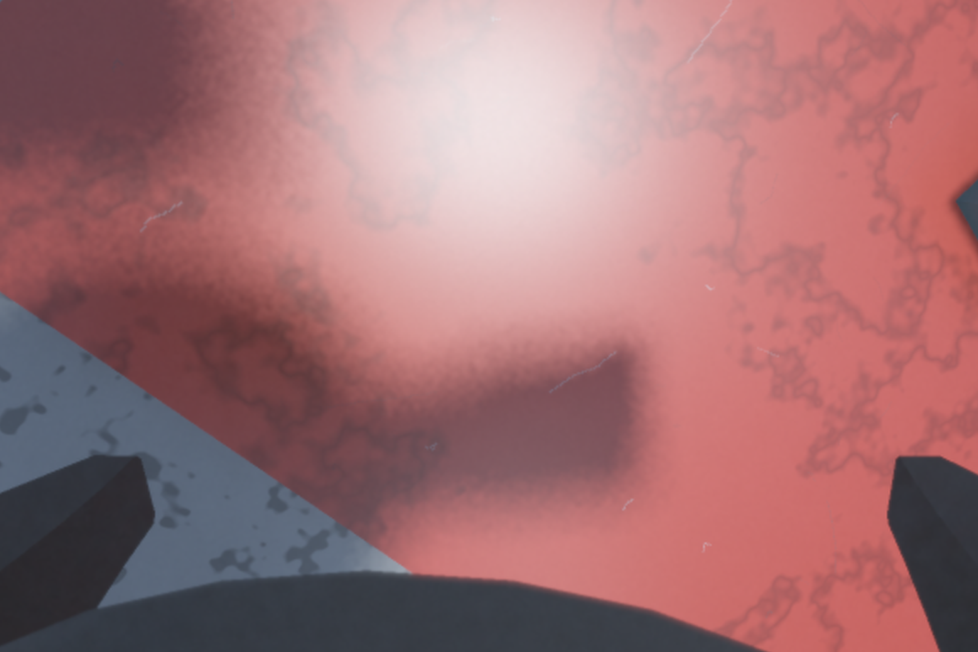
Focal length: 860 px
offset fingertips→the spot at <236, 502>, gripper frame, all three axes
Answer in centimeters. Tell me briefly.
Travel 5.2 centimetres left, 2.7 centimetres down and 3.4 centimetres forward.
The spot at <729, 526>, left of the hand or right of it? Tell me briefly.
It's right for the spot at <729, 526>.
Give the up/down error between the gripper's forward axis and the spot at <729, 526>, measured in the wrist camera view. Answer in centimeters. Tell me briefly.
You need 5.0 centimetres down.
